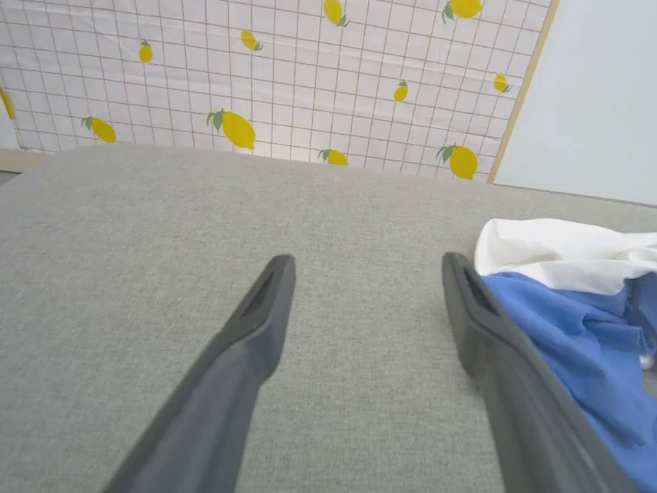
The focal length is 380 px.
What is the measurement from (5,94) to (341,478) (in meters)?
1.192

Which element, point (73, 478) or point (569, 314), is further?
point (569, 314)

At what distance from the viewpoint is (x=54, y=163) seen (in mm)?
420

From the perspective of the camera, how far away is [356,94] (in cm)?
89.4

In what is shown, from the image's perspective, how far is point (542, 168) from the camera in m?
1.170

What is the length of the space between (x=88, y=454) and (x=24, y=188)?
11.89 inches

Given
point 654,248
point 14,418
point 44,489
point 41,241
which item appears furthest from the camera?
point 41,241

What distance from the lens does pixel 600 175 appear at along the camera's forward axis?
117.2cm

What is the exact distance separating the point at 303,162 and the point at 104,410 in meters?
0.345

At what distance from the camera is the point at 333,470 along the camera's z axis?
0.596 feet

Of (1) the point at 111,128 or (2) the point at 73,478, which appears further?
(1) the point at 111,128

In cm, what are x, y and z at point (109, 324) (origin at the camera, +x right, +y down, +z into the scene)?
(-13.2, 4.7, 23.5)

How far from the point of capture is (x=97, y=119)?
3.144 feet

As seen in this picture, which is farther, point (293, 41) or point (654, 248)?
point (293, 41)

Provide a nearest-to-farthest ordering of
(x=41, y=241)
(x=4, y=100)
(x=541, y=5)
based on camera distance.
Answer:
(x=41, y=241) → (x=541, y=5) → (x=4, y=100)

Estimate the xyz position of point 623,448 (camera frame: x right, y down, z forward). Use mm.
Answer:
(159, 109, 187)

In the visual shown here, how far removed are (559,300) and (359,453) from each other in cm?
15.1

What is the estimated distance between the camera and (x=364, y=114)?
920 mm

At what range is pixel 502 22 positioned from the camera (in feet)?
2.580

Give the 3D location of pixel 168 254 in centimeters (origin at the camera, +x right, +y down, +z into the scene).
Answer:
(-11.9, 0.5, 28.9)

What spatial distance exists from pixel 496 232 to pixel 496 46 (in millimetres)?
729

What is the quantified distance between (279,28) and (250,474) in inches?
34.39

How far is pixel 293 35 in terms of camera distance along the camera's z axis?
0.826 m
